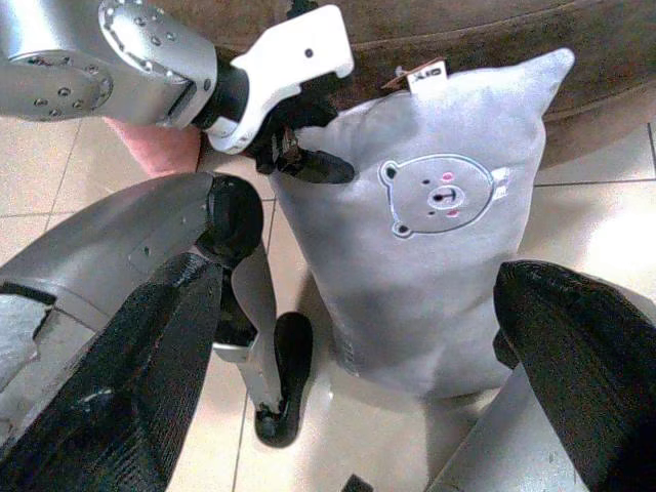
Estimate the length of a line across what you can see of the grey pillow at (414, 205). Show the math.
Physical size ≈ 22.6 cm
Endpoints: (274, 176), (523, 228)
Apparent size = sqrt((523 - 274)^2 + (228 - 176)^2) = 254 px
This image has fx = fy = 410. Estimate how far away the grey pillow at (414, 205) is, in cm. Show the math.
Distance = focal length * physical size / apparent size = 410 * 22.6 / 254 = 36.5 cm
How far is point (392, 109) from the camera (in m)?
0.31
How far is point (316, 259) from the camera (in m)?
0.42
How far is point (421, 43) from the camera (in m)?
0.31
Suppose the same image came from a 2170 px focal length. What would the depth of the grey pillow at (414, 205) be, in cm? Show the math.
Distance = focal length * physical size / apparent size = 2170 * 22.6 / 254 = 193.1 cm
